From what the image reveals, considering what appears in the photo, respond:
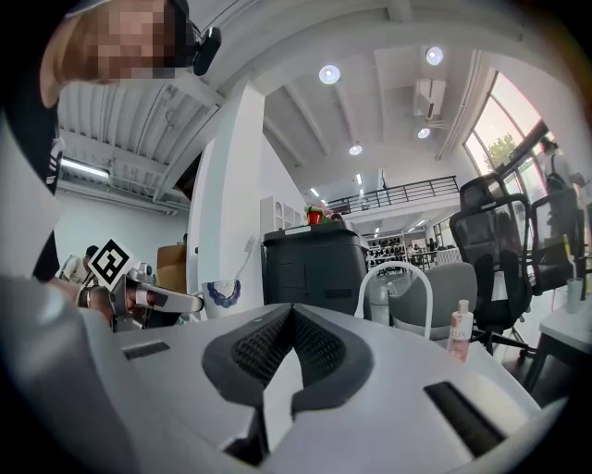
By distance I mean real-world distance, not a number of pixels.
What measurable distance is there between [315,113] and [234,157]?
440.0 centimetres

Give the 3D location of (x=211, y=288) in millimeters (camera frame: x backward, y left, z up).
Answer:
(-197, 135, -87)

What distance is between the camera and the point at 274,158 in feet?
9.473

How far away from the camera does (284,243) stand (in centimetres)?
72.7

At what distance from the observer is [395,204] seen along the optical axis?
457.4 centimetres

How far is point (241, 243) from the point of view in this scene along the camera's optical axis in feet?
2.002

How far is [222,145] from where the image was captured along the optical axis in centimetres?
65.3

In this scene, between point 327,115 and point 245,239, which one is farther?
point 327,115

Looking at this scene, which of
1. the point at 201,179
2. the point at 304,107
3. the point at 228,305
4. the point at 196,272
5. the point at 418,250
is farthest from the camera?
the point at 418,250

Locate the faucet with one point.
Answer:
[428,298]

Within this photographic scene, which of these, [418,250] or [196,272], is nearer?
[196,272]

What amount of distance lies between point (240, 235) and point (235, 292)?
43.3 cm

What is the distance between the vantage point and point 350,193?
5811 mm

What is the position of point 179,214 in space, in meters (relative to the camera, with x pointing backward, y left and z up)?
(-3.237, 3.226, 0.559)

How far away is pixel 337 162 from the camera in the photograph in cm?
530.3

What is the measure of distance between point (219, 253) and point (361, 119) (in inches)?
215.33

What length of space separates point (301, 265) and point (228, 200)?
1.479ft

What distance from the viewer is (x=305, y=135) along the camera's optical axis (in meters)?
4.330
